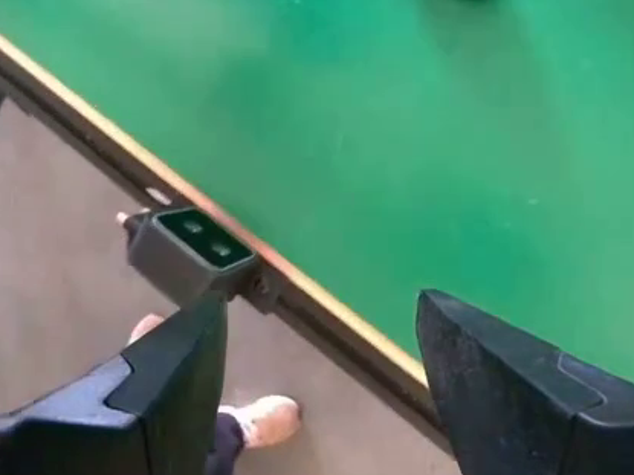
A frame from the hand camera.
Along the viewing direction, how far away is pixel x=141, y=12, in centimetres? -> Roughly 27.4 centimeters
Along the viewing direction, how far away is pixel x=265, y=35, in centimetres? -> Roughly 25.4 centimeters
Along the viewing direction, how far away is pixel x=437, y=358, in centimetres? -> Roughly 9.7 centimeters
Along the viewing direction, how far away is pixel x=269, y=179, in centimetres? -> Roughly 26.0 centimeters
